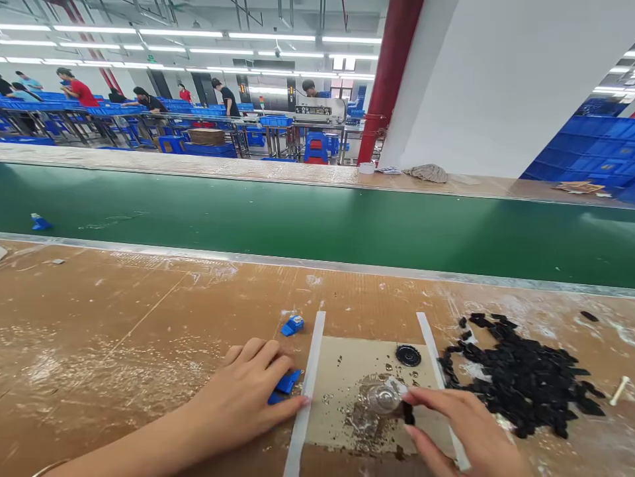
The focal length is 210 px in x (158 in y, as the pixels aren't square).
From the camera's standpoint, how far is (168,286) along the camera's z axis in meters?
0.42

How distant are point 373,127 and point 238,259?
5.770 ft

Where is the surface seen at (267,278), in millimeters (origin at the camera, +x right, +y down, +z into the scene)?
(-102, 111, 439)

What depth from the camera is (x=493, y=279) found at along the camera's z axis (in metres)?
0.46

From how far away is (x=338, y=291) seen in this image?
16.14 inches

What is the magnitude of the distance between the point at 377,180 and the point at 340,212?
2.050 feet

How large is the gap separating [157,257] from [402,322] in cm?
55.0

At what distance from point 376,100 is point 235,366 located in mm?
2039

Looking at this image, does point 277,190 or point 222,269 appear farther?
point 277,190

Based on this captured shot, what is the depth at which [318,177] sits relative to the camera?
1030mm

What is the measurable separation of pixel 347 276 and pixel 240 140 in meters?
4.18

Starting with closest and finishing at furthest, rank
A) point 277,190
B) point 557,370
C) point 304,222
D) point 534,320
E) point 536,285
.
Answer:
point 557,370 < point 534,320 < point 536,285 < point 277,190 < point 304,222

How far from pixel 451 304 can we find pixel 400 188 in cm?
78.7

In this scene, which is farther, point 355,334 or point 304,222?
point 304,222

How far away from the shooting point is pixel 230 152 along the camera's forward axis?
346.2cm

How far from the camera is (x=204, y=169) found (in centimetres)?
110.3

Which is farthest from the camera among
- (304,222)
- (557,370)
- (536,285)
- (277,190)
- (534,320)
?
(304,222)

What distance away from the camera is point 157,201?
0.81m

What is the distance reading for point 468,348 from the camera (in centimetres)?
31.4

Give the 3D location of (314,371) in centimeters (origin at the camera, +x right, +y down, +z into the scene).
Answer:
(-0.4, 24.4, 28.6)

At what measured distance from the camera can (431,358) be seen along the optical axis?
0.30 m

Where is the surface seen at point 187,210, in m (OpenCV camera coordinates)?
(-0.486, -0.136, 0.813)

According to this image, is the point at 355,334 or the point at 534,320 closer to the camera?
the point at 355,334
